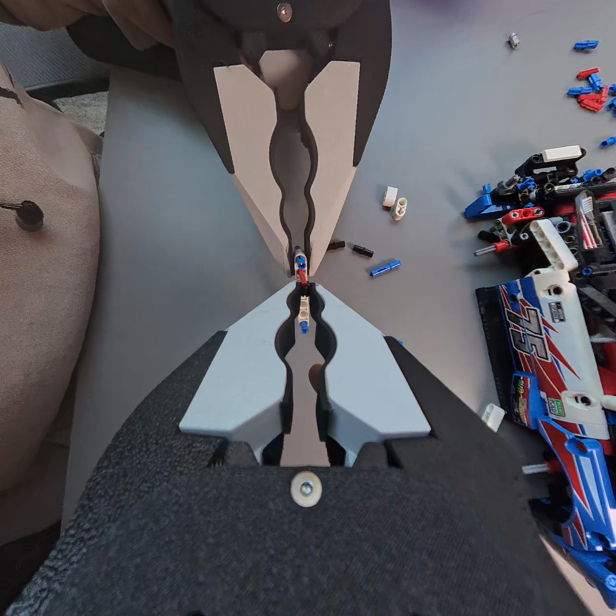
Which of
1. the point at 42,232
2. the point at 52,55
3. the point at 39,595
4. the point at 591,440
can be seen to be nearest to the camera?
the point at 39,595

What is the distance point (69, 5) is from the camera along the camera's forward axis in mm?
195

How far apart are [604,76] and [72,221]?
0.442m

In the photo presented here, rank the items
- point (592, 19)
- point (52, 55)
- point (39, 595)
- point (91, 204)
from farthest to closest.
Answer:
point (52, 55) → point (592, 19) → point (91, 204) → point (39, 595)

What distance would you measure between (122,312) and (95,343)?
0.031 m

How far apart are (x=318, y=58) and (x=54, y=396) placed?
255 mm

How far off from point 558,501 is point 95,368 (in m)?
0.343

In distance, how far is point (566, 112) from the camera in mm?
215

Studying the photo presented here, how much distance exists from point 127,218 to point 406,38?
28.3 centimetres

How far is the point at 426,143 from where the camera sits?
21.4 cm

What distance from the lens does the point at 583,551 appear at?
148 millimetres

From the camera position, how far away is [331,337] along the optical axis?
9.7cm

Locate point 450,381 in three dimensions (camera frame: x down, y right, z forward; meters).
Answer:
(0.055, 0.107, 0.193)

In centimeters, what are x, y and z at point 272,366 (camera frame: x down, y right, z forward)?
(1.8, -1.1, 8.1)

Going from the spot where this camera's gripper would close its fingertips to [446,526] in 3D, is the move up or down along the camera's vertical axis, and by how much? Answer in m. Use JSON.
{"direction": "down", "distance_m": 0.052}

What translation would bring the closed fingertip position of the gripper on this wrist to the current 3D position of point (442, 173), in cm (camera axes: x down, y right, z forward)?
(-9.5, 11.0, 5.8)

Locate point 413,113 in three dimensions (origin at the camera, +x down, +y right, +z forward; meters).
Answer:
(-0.163, 0.088, 0.217)

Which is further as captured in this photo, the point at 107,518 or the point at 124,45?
the point at 124,45

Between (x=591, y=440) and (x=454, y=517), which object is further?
(x=591, y=440)

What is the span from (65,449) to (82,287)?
0.125 metres

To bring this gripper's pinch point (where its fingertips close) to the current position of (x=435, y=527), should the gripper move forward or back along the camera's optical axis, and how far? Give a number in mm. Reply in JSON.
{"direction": "back", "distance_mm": 108}

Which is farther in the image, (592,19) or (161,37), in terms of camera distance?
(592,19)

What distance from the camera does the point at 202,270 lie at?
0.673ft

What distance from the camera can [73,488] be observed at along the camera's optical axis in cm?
18.7

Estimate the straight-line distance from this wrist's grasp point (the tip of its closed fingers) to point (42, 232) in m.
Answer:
0.184

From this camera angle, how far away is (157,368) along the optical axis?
0.647ft

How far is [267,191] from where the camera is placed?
13.2 centimetres
